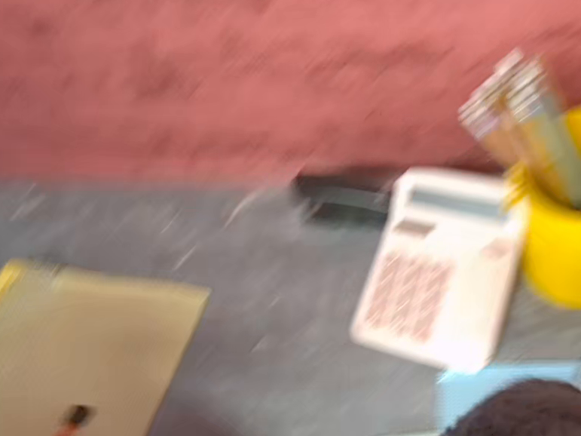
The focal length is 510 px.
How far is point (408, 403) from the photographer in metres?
0.386

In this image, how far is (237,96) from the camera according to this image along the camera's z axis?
1.731 feet

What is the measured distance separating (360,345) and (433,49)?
23.6cm

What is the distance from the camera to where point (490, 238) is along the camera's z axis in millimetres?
403

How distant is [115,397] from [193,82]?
0.277m

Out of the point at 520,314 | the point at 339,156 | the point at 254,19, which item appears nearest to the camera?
the point at 520,314

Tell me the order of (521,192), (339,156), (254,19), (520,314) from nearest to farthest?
(521,192) → (520,314) → (254,19) → (339,156)

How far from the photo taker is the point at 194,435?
458mm

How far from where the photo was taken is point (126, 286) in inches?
23.45

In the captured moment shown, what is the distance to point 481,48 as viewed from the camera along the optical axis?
15.29 inches

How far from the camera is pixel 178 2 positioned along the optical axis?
1.535 feet

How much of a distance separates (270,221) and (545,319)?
0.300 meters

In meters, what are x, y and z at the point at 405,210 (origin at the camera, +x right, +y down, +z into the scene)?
(0.104, -0.007, 0.454)

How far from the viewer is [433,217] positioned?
437 millimetres

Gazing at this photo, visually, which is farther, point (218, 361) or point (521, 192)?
point (218, 361)

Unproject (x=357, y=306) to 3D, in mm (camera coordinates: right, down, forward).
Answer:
(61, 75, 460)

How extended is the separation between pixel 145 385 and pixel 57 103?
28.9 centimetres

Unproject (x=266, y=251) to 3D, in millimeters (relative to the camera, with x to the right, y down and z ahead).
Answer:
(-19, 33, 542)

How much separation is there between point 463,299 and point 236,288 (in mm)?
233

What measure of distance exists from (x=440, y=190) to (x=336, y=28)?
5.73 inches

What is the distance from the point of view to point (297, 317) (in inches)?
18.96

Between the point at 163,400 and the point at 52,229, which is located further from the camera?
the point at 52,229
